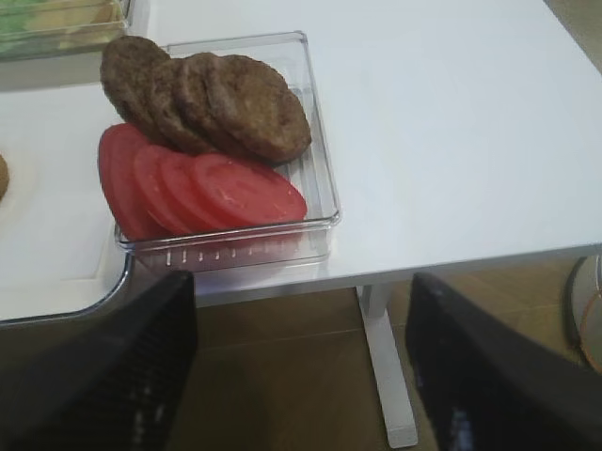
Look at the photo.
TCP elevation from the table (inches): 6
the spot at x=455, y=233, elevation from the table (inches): 0
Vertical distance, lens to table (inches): 11
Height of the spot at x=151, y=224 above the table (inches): 2
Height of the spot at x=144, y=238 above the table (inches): 2
